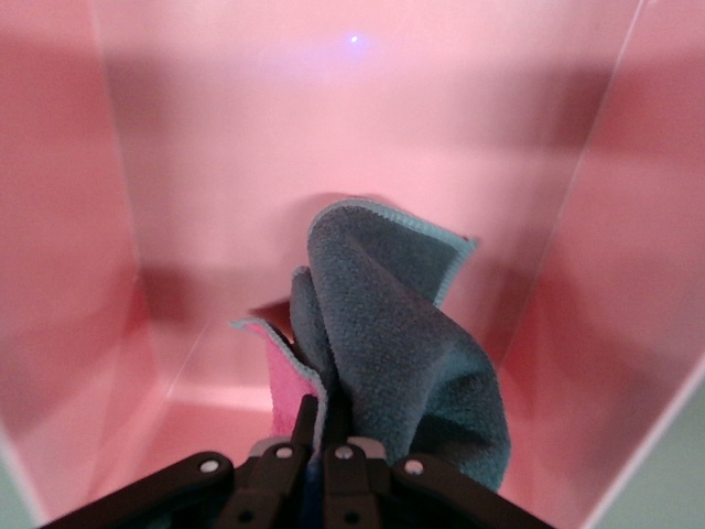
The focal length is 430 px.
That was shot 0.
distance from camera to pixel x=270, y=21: 0.172m.
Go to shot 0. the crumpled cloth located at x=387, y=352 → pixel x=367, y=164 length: 0.096m.
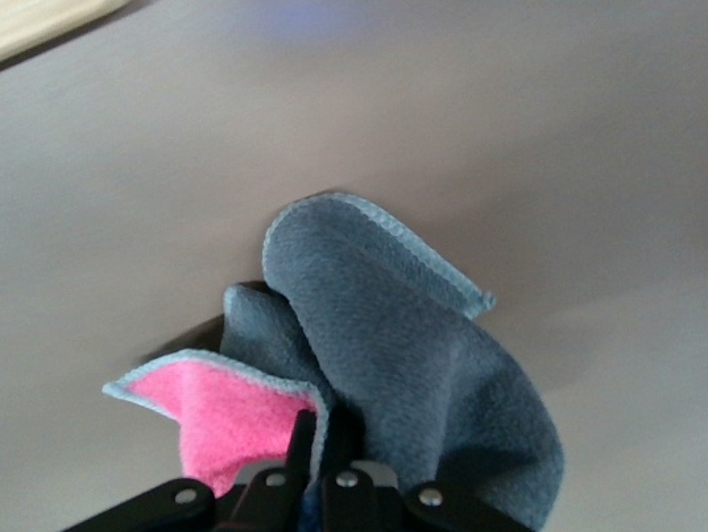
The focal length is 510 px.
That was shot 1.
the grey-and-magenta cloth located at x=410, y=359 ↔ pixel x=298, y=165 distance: 0.076m.
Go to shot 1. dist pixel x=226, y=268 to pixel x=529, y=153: 0.118m.
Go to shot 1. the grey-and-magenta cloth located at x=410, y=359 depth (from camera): 0.147m.
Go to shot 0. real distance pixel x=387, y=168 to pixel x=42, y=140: 0.139m.
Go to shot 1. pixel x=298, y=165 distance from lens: 0.175m.
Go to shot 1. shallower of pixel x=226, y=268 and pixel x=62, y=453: Pixel x=226, y=268.
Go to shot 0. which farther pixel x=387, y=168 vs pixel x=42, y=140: Pixel x=387, y=168.
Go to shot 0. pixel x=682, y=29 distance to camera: 0.150m.
